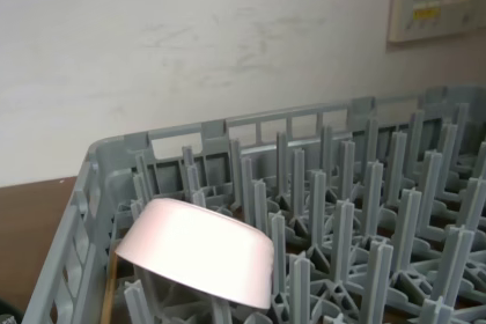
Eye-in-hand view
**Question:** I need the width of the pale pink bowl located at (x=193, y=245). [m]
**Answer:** 0.050 metres

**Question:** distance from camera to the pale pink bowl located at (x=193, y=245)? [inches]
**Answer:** 9.3 inches

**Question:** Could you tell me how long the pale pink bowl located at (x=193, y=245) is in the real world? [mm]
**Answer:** 100 millimetres

